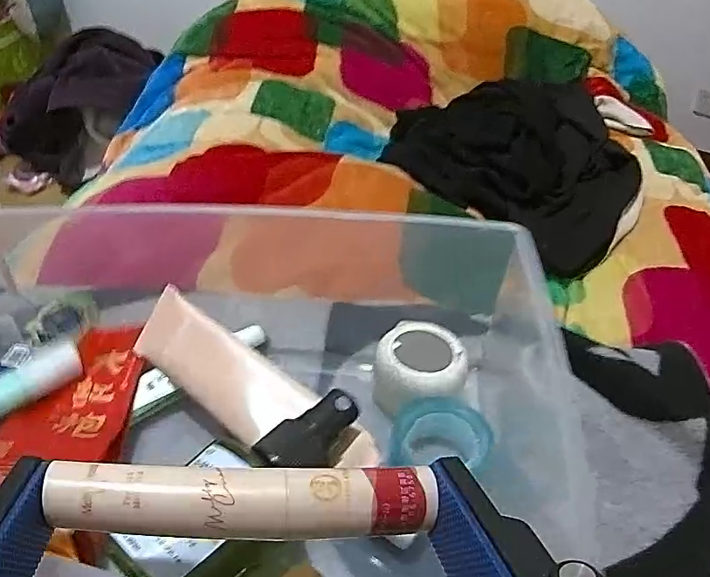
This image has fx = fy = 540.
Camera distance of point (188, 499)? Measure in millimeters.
95 mm

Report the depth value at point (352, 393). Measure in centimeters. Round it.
23 cm

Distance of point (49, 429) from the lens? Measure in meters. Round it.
0.18 m

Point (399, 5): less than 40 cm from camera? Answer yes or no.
No

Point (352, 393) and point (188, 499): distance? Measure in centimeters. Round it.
14 cm

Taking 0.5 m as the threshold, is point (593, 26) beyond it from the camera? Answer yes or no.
Yes

